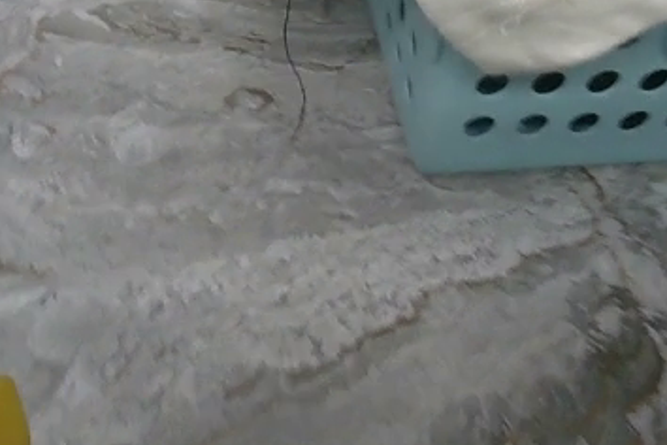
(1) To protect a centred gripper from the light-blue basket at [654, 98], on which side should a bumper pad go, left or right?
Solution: right
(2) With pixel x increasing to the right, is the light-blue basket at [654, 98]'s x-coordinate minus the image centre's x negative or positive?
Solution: positive
